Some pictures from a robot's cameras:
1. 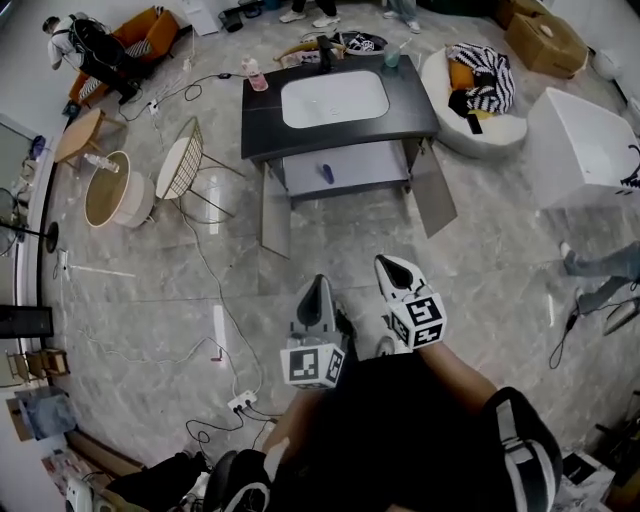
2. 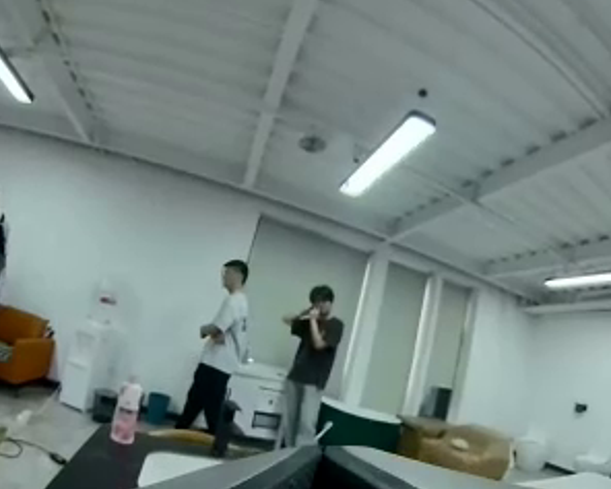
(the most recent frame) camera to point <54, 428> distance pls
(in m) Around 1.76 m.
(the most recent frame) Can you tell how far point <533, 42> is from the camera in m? Around 1.33 m.
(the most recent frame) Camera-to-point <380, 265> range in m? Around 3.99 m.
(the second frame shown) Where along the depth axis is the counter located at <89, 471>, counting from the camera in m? Around 0.53 m.
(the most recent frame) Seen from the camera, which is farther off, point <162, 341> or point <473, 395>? Point <473, 395>.
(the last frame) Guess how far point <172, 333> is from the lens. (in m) Around 3.06 m.
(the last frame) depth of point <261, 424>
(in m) Around 2.65 m.
